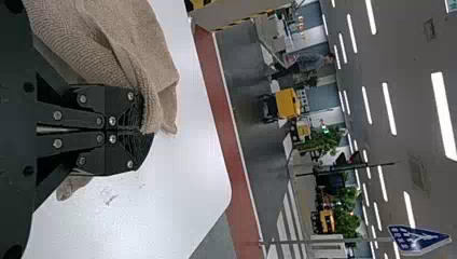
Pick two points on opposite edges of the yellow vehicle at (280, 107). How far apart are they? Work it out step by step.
True size: about 54.2 cm
Edges: (278, 91), (283, 118)
Size in pixels = sqrt((283 - 278)^2 + (118 - 91)^2) = 27 px
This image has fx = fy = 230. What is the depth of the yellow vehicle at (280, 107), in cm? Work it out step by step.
Distance = focal length * true size / size in pixels = 230 * 54.2 / 27 = 461.7 cm
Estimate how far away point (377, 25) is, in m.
5.257
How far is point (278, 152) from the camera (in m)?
5.715
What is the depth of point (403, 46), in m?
4.127
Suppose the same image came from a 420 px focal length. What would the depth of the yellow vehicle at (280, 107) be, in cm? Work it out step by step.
Distance = focal length * true size / size in pixels = 420 * 54.2 / 27 = 843.1 cm
